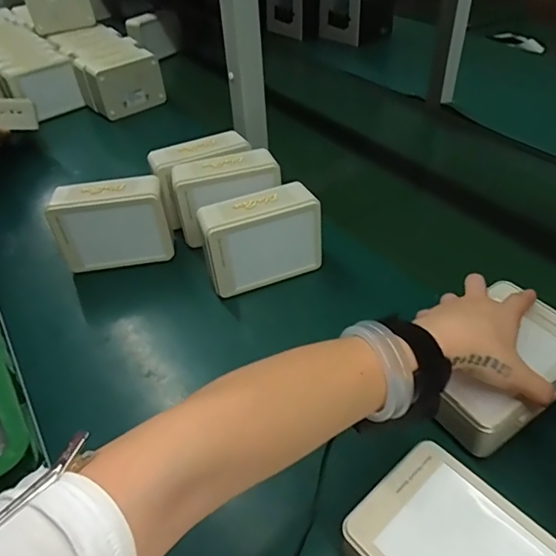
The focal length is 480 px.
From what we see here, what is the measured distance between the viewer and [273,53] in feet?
4.384

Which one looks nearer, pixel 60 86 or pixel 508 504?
pixel 508 504

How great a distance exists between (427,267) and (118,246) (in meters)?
0.558

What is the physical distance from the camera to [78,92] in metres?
0.966

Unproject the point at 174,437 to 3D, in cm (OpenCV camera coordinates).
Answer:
(-5.2, 8.0, 24.1)

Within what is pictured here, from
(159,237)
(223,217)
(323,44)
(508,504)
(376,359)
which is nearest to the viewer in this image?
(376,359)

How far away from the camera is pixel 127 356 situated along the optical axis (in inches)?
21.79

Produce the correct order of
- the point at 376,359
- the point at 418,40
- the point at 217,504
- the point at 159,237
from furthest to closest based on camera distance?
1. the point at 418,40
2. the point at 159,237
3. the point at 376,359
4. the point at 217,504

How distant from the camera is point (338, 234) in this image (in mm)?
784

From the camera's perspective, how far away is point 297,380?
0.269 metres

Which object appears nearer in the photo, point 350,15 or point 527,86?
point 527,86

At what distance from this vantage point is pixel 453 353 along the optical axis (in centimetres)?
32.9

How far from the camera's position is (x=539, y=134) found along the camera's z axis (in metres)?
0.874

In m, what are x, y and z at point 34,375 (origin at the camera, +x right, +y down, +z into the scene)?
(-0.278, 0.111, 0.546)

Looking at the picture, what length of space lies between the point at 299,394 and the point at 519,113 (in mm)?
865

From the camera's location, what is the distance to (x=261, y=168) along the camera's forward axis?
607mm

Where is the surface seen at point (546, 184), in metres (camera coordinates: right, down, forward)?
(0.485, -0.168, 0.866)

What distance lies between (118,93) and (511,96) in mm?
764

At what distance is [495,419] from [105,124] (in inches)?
35.51

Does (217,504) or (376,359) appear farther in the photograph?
(376,359)

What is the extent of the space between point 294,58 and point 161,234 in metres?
0.901

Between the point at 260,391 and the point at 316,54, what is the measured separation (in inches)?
47.42

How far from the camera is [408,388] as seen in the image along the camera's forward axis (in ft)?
1.015
